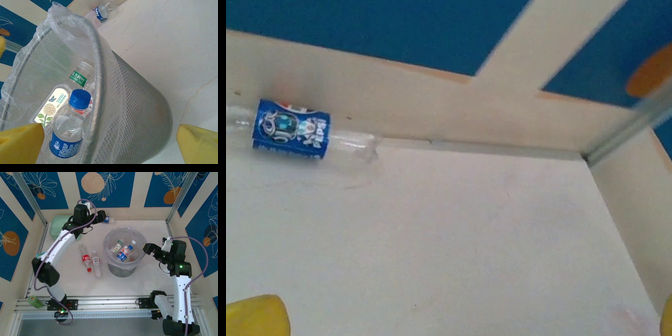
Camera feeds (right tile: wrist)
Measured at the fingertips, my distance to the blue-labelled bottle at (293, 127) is 15.6 inches.
